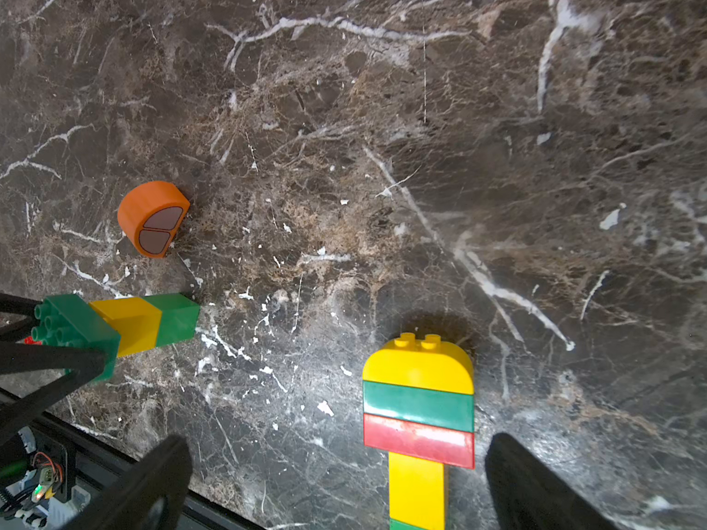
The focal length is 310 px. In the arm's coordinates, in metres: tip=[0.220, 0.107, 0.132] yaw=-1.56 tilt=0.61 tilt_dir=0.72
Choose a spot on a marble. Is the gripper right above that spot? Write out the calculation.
Marble: pixel (501, 174)
Where the gripper would land: (408, 366)
Error right in the picture ~ 0.048 m
Error up in the picture ~ 0.106 m
Picture right, in the arm's axes = (cos(yaw), sin(yaw)) = (cos(-1.56), sin(-1.56)) = (0.011, -1.000)
Picture up, in the arm's axes = (-sin(yaw), cos(yaw)) = (1.000, 0.011)
Move = error right * picture right + error up * picture up = 0.048 * (0.011, -1.000) + 0.106 * (1.000, 0.011) = (0.107, -0.047) m
Goal = tip + move = (0.220, 0.107) + (0.107, -0.047) = (0.327, 0.060) m
Distance to move = sqrt(0.107**2 + (-0.047)**2) = 0.117 m
Lined up (within 0.02 m)? 0.117 >= 0.02, so no
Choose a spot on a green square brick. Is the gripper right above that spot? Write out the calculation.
Green square brick: pixel (178, 309)
Where the gripper would land: (408, 366)
Error right in the picture ~ -0.203 m
Error up in the picture ~ 0.019 m
Picture right, in the arm's axes = (cos(yaw), sin(yaw)) = (cos(-1.56), sin(-1.56)) = (0.011, -1.000)
Picture up, in the arm's axes = (-sin(yaw), cos(yaw)) = (1.000, 0.011)
Move = error right * picture right + error up * picture up = -0.203 * (0.011, -1.000) + 0.019 * (1.000, 0.011) = (0.017, 0.203) m
Goal = tip + move = (0.220, 0.107) + (0.017, 0.203) = (0.237, 0.310) m
Distance to move = sqrt(0.017**2 + 0.203**2) = 0.204 m
Lined up (within 0.02 m)? 0.204 >= 0.02, so no
